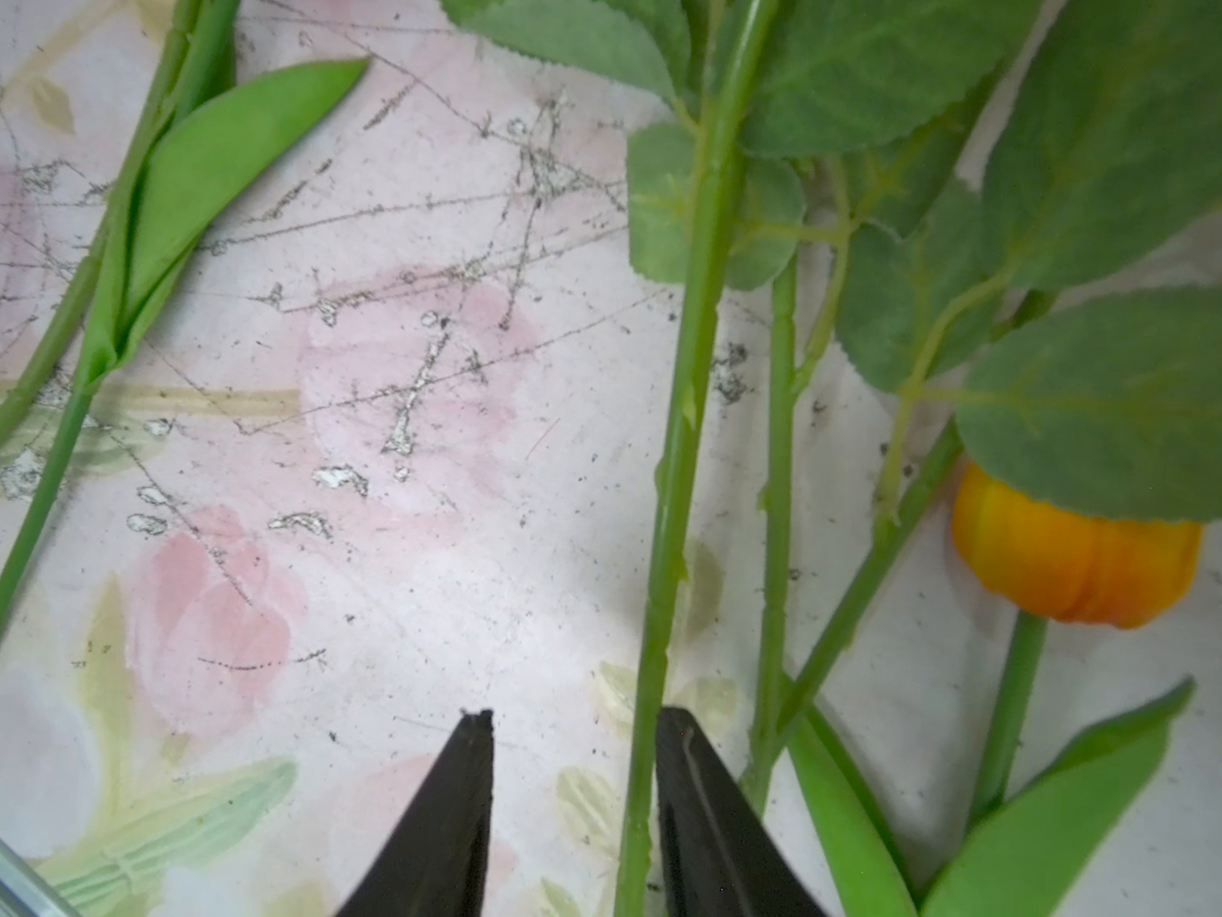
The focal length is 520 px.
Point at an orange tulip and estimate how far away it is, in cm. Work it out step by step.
Position in the image: (1071, 560)
Endpoints: (1052, 619), (1080, 515)
Size in the image = sqrt((1080 - 1052)**2 + (619 - 515)**2) = 108 px
Actual size ~ 1.8 cm
Distance = focal length * actual size / size in the image = 520 * 1.8 / 108 = 8.7 cm
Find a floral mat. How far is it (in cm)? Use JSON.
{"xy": [396, 552], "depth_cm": 14.9}
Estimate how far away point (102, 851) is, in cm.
18.3
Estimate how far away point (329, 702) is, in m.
0.158
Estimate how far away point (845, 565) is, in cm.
12.4
